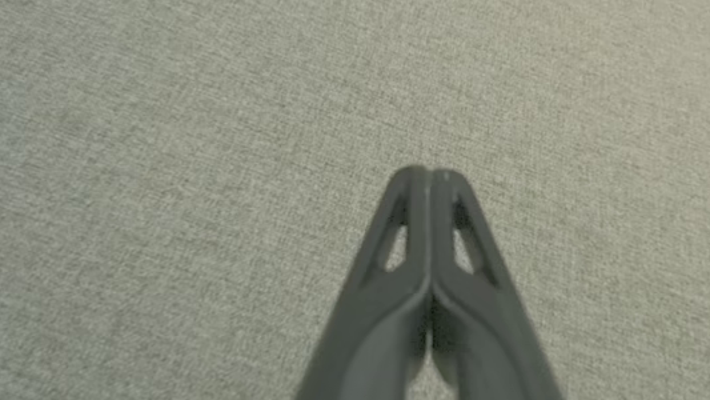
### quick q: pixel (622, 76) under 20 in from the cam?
Yes

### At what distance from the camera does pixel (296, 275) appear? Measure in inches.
7.1

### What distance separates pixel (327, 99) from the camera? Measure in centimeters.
21.6

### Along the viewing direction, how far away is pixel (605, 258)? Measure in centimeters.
20.5

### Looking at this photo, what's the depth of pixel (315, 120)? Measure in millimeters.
210

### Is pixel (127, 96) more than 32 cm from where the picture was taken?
No

